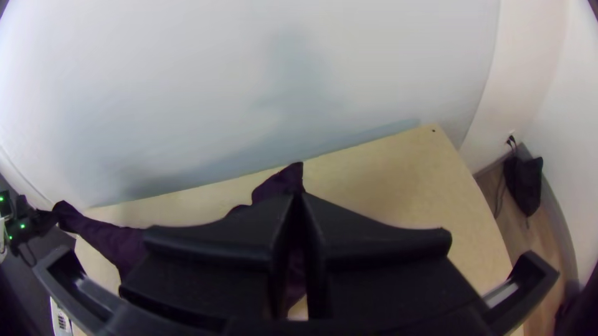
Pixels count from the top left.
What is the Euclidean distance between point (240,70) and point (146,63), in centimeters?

~16.3cm.

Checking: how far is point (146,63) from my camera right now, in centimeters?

~26.4cm.

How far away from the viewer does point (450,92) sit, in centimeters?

~43.6cm.

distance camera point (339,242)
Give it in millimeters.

~41mm.

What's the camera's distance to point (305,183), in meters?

~0.380m.

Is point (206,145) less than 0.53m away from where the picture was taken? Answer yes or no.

Yes.

